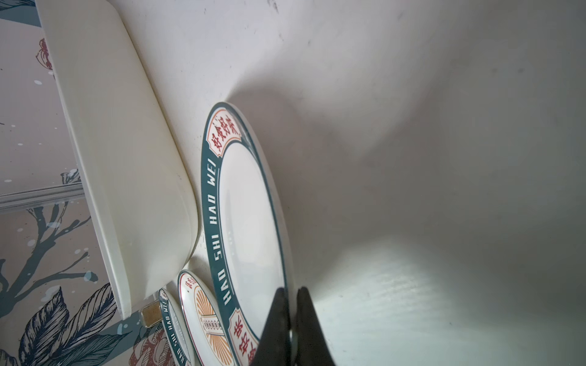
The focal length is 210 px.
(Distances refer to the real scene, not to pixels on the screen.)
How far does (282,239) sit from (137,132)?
0.233 metres

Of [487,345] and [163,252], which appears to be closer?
[487,345]

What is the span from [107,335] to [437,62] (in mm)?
971

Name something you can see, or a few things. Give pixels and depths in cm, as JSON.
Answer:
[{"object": "green-rimmed plate", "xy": [247, 206], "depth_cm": 16.2}]

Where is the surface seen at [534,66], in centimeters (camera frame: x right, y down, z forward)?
(6.8, -3.0, 5.7)

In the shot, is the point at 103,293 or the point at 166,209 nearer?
the point at 166,209

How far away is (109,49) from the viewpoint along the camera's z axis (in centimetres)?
25.6

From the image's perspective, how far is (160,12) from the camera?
0.721ft

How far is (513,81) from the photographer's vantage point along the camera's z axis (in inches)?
2.37

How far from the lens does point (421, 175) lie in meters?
0.082

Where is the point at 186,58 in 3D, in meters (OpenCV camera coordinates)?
(-0.100, -0.110, 0.197)

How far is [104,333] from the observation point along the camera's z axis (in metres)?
0.636

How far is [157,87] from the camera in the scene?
0.272 metres

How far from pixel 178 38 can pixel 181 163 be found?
0.123 metres

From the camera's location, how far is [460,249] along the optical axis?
7.9 centimetres

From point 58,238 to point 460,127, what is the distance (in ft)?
3.458

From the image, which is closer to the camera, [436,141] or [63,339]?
[436,141]

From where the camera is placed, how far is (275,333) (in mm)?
68
